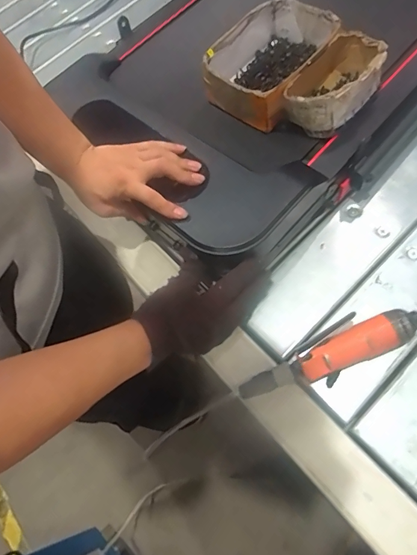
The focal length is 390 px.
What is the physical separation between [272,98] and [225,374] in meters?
0.361

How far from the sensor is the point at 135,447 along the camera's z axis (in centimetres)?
119.5

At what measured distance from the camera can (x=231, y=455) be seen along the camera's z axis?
44.84 inches

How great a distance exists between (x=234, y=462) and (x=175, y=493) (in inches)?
8.40

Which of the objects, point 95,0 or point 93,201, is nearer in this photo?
point 93,201

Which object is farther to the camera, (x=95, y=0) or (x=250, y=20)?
(x=95, y=0)

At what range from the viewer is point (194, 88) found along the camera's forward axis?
711 mm

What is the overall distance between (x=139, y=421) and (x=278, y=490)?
0.429 metres

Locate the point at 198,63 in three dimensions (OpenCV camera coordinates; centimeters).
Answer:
(-2.0, -42.1, 73.1)

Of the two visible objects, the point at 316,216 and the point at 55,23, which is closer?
the point at 316,216

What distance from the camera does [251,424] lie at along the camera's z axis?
1155mm

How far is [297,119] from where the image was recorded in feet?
1.669

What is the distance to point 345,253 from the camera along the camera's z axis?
1.781ft

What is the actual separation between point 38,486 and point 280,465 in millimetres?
737

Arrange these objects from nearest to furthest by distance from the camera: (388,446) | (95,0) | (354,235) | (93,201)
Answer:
(388,446) < (93,201) < (354,235) < (95,0)

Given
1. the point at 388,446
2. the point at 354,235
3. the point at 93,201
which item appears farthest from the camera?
the point at 354,235

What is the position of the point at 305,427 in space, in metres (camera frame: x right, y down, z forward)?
(0.115, 0.173, 0.471)

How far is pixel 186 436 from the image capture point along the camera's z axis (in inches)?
46.22

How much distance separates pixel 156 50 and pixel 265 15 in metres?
0.229

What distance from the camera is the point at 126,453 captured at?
1.207m

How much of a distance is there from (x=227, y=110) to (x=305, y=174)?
0.172 m

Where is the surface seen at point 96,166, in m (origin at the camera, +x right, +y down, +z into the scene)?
(-0.139, -0.139, 0.478)

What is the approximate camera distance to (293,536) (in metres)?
1.068
